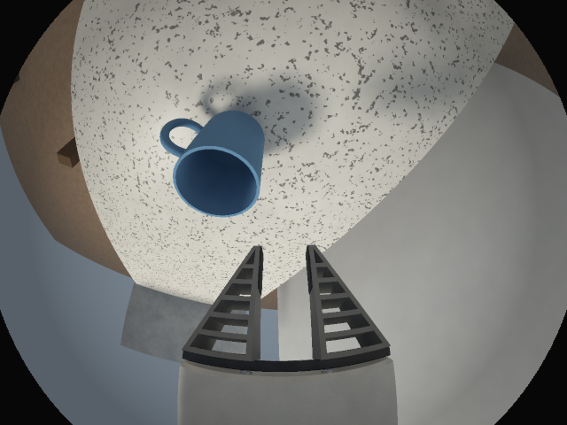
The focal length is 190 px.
Measured from the camera, the closer of pixel (x=221, y=234) and the mug at pixel (x=217, y=170) is the mug at pixel (x=217, y=170).
The distance of pixel (x=400, y=36) from pixel (x=283, y=294) is about 113.7 centimeters.
The image puts pixel (x=354, y=259) at a depth of 61.1 centimeters.
Comparing pixel (x=283, y=294) and pixel (x=203, y=161), the more distant object is pixel (x=283, y=294).
The real-world distance between pixel (x=486, y=209) and the mug at pixel (x=217, y=170) is approximately 54.5 centimeters.
The camera's distance to pixel (x=293, y=75) comes out to 17.1 centimeters.
Given pixel (x=486, y=209) and pixel (x=400, y=36), the farther one from the lens is pixel (x=486, y=209).
